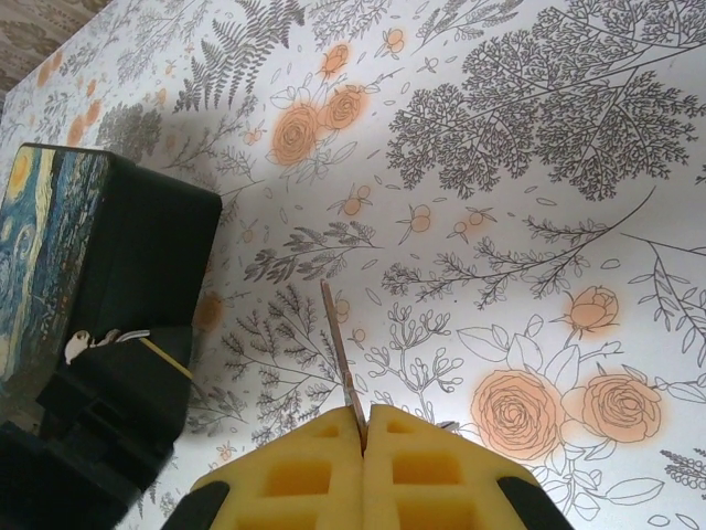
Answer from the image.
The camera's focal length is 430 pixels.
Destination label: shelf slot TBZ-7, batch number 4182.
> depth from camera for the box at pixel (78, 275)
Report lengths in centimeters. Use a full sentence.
The distance from the camera to the box at pixel (78, 275) is 25.7 cm.
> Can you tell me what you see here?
I see my yellow gripper jaws with a thin, pointed object between them, above a white surface printed with orange roses and grey plants, and a dark box with a swirling blue and yellow painted design on the left.
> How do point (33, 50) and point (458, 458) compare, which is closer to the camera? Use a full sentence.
Of the two, point (33, 50) and point (458, 458), the one nearest the camera is point (458, 458).
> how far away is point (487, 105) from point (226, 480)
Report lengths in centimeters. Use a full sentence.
The straight-line distance between point (226, 480) and point (487, 105) is 21.3 cm.
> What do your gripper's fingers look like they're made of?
Yellow plastic
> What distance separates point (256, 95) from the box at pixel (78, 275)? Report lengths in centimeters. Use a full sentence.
A string stretched from point (256, 95) to the box at pixel (78, 275) would measure 17.8 cm.
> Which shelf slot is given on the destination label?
The shelf slot on the label is TBZ-7.
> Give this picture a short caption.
Yellow gripper jaws holding a thin stick-like object over a floral-patterned surface.
